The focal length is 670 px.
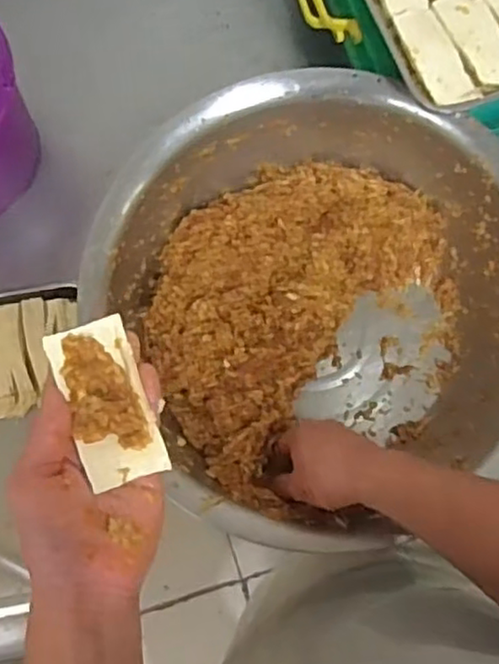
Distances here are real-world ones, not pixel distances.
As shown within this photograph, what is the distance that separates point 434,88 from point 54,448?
501 millimetres

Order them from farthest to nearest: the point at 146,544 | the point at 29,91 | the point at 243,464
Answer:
the point at 29,91 → the point at 243,464 → the point at 146,544

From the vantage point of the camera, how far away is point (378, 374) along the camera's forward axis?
794 mm

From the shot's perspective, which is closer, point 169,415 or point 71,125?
point 169,415

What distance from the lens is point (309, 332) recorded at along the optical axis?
725 millimetres

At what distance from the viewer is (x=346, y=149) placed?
795 mm

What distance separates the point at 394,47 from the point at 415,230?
0.663ft

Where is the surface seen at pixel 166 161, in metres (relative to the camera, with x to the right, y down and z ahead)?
(-0.086, -0.178, 0.701)

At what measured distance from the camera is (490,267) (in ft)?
2.437

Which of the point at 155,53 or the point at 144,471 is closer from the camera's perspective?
the point at 144,471

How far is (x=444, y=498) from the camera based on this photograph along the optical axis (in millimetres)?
501

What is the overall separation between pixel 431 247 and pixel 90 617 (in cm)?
57.2

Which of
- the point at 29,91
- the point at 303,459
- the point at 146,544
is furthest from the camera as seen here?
the point at 29,91

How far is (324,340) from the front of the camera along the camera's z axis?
737mm

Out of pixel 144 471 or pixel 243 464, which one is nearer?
pixel 144 471

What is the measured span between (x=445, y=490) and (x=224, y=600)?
3.457ft

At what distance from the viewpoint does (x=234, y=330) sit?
70.9 centimetres

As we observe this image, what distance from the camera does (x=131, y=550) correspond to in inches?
16.66

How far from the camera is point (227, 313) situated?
0.720 meters

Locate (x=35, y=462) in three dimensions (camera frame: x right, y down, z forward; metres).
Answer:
(-0.134, 0.082, 0.421)

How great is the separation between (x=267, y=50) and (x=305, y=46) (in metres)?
0.051

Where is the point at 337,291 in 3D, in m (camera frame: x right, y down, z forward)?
(0.097, -0.045, 0.746)

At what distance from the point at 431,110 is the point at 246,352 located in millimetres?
307
